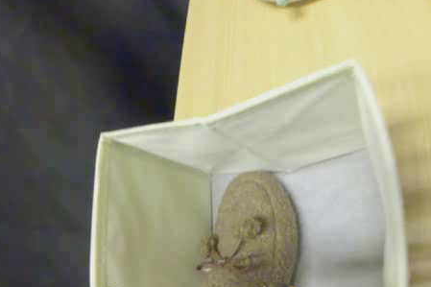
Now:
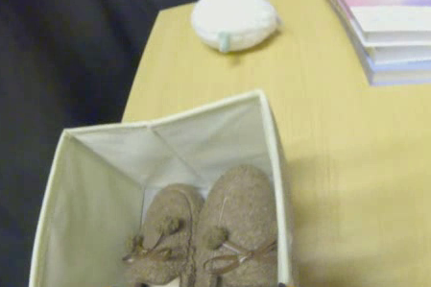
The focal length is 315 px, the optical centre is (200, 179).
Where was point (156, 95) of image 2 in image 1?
[212, 62]
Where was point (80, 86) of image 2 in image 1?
[125, 58]
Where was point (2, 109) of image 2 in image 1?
[42, 106]
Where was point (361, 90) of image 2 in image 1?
out of view
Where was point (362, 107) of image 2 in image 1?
out of view
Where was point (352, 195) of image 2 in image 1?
out of view
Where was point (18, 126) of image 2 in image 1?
[65, 119]
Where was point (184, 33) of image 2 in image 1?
out of view
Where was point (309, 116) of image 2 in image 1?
[401, 75]
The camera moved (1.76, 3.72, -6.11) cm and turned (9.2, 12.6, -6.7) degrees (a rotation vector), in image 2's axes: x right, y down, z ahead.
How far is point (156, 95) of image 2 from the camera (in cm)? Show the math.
Same point in image 1: (212, 62)
Lens distortion: too large to triangulate
Depth by eye ~ 51.5 cm
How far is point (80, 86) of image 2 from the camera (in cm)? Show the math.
Same point in image 1: (125, 58)
Lens distortion: too large to triangulate
Depth by eye ~ 59.0 cm
